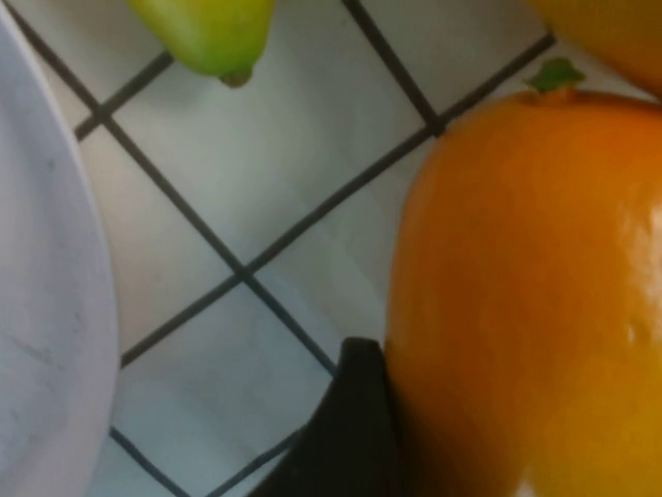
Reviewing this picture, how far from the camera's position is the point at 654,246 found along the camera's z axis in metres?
0.07

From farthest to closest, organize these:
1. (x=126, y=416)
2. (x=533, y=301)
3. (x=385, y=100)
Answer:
(x=126, y=416)
(x=385, y=100)
(x=533, y=301)

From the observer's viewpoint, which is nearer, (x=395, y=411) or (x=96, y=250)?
(x=395, y=411)

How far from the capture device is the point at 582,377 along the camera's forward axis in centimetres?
7.3

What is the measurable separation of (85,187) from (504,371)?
0.09 m

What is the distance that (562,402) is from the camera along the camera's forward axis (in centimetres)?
7.4

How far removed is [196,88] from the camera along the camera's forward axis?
12.1 centimetres

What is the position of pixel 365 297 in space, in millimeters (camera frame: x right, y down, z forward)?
(9, 9, 139)

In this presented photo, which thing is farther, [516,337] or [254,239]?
[254,239]

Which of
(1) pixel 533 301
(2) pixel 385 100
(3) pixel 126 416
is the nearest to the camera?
(1) pixel 533 301

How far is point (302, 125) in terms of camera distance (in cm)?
12.4

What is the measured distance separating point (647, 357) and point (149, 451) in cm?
11.8

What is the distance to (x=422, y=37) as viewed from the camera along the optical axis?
11.9 centimetres

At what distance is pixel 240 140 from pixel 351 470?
0.07 meters

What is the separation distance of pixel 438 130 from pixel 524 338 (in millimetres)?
61

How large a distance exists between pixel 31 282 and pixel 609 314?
0.11 m

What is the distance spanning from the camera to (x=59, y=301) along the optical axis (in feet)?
0.44

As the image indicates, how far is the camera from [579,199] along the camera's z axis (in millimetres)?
76

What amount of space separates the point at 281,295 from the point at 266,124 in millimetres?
37

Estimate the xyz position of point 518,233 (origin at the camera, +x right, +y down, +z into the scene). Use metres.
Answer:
(0.024, -0.003, 0.078)

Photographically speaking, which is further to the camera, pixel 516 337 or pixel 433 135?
pixel 433 135

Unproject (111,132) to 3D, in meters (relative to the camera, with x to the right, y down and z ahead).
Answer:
(-0.043, -0.025, 0.124)

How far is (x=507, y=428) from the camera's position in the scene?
0.08 metres
